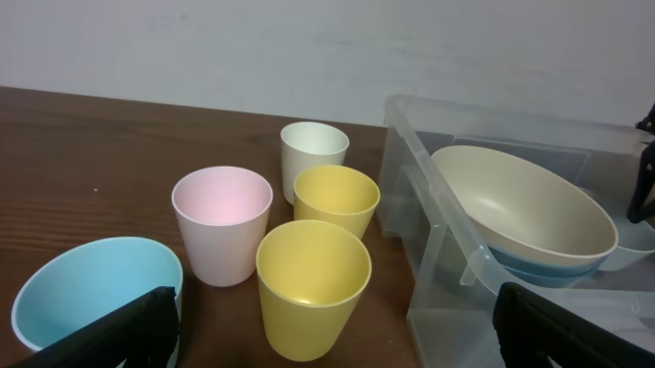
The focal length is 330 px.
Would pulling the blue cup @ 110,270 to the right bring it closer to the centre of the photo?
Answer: yes
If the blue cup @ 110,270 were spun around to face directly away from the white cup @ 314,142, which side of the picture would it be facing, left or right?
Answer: left
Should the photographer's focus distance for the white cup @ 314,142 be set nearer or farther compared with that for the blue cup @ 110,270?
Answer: farther
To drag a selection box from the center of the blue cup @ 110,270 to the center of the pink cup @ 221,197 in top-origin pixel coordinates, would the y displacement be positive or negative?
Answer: negative
